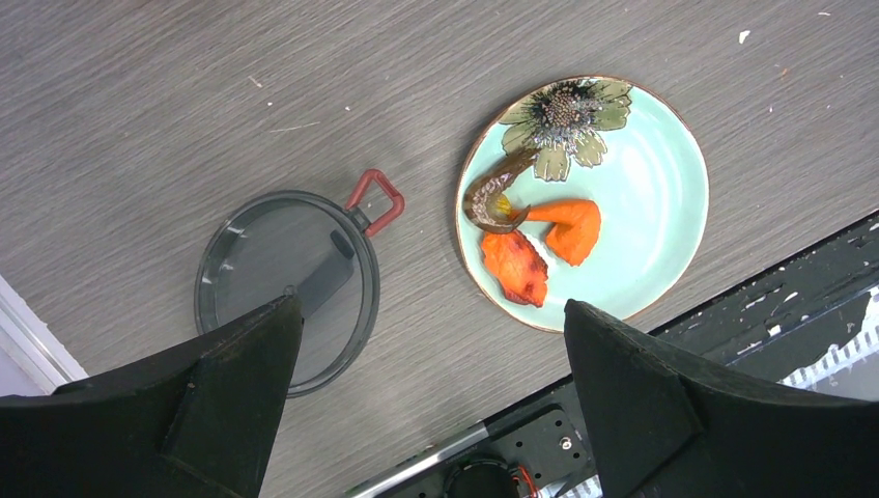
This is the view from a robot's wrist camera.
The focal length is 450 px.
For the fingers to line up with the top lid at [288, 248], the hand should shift 4.5 inches left.
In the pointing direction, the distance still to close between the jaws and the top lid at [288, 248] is 5.7 inches.
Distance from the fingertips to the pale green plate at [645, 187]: 10.8 inches.
